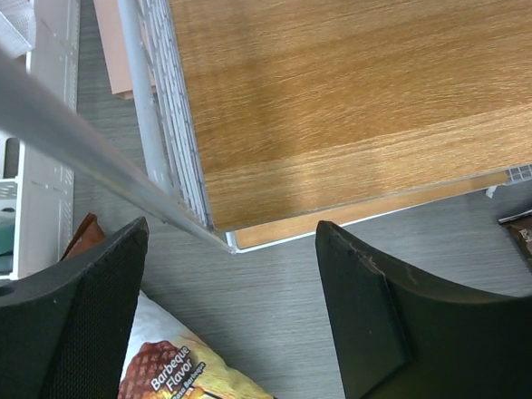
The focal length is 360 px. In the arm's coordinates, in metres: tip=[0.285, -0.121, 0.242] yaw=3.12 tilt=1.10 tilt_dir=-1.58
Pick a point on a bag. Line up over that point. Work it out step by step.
Bag: pixel (170, 364)
Where the gripper would land: (241, 248)
Gap right in the picture ≈ -0.054 m
Gap up in the picture ≈ -0.091 m
Picture right, in the arm's axes = (cos(yaw), sin(yaw)) = (cos(3.12), sin(3.12)) = (-1.000, 0.022)
Picture up, in the arm's axes = (-sin(yaw), cos(yaw)) = (-0.022, -1.000)
Move = gap right × picture right + gap up × picture up = -0.054 × (-1.000, 0.022) + (-0.091) × (-0.022, -1.000) = (0.056, 0.090) m
New position = tip + move = (0.285, -0.121) + (0.056, 0.090) = (0.341, -0.031) m
Distance to move = √(0.056² + 0.090²) = 0.106 m
Lined up already (within 0.02 m)? 0.106 ≥ 0.02, so no
